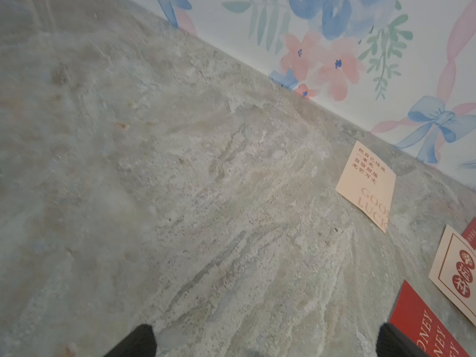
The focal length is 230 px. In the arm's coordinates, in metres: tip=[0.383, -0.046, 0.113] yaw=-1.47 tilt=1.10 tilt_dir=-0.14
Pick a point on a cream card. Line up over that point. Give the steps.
Cream card: pixel (366, 184)
Spot straight below the gripper: (207, 345)
Offset right in the image: about 0.217 m
Offset up in the image: about 0.204 m
Image right, in the arm's axes = (cos(yaw), sin(yaw)) = (cos(-1.47), sin(-1.47)) = (0.101, -0.995)
Image up, in the arm's axes = (-sin(yaw), cos(yaw)) = (0.995, 0.101)
Move = offset right * image right + offset up * image up = 0.217 * (0.101, -0.995) + 0.204 * (0.995, 0.101) = (0.225, -0.195) m
Goal = tip + move = (0.383, -0.046) + (0.225, -0.195) = (0.608, -0.241) m
Length of the move = sqrt(0.225^2 + (-0.195)^2) = 0.298 m
Lined up to begin with (within 0.02 m)? 0.298 >= 0.02, so no
